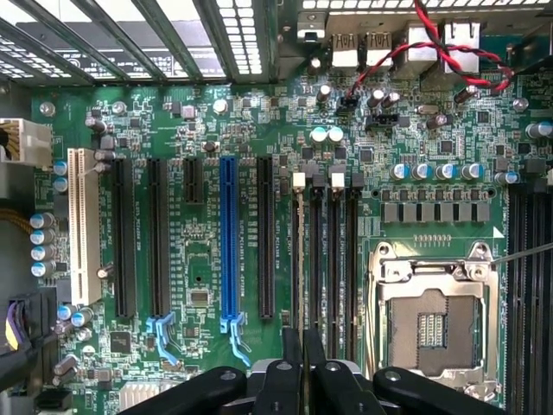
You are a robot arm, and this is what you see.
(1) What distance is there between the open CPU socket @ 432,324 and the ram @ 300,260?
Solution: ~3.4 inches
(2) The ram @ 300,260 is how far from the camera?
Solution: About 7.7 inches.
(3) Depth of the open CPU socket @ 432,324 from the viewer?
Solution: Maybe 7.7 inches.
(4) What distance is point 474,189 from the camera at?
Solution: Point 474,189 sits about 7.7 inches away.
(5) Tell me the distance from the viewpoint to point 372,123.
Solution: 7.4 inches.
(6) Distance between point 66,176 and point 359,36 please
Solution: I'd say 7.1 inches.
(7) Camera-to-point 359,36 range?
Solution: Close to 7.0 inches.
